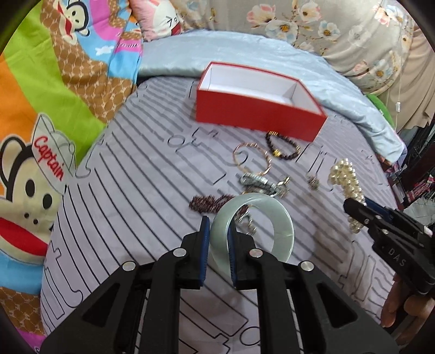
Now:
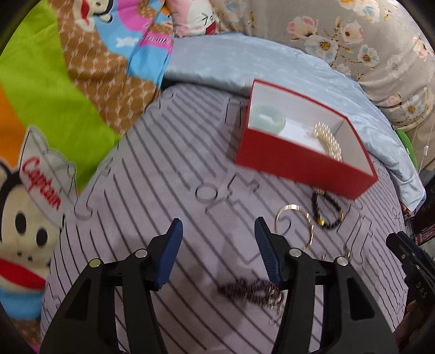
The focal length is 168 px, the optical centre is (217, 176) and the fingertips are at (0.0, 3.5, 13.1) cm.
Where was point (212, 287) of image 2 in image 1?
[184, 204]
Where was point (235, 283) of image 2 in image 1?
[203, 199]
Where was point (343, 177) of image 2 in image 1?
[293, 118]
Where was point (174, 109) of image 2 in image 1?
[149, 95]
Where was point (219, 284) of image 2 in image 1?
[189, 200]
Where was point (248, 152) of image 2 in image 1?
[204, 109]
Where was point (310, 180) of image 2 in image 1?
[264, 126]
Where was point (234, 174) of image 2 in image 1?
[197, 128]
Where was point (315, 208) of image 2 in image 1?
[269, 144]
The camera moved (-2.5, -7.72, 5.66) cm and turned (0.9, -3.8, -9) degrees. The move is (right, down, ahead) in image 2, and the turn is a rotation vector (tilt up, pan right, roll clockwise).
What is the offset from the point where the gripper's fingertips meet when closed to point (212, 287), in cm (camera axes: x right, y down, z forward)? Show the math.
Same point in image 1: (184, 204)
Lens distortion: too large to triangulate
Depth by eye ≈ 13.8 cm
Right of the camera ≈ -0.5 cm
Down from the camera ≈ 10.8 cm
Offset = (right, down, depth) - fingertips = (-0.5, 10.8, 13.8) - (0.0, 3.5, 13.1) = (-0.5, 7.3, 0.7) cm
If I closed now, would that point be between the fingertips? no
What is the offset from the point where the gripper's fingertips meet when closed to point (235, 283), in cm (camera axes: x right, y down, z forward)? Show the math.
Same point in image 1: (203, 199)
Lens distortion: too large to triangulate
Depth by eye ≈ 14.2 cm
Right of the camera ≈ 1.8 cm
Down from the camera ≈ 10.7 cm
Offset = (right, down, depth) - fingertips = (1.8, 10.7, 14.2) - (0.0, 3.5, 13.1) = (1.8, 7.2, 1.1) cm
If I closed now, would that point be between the fingertips? no
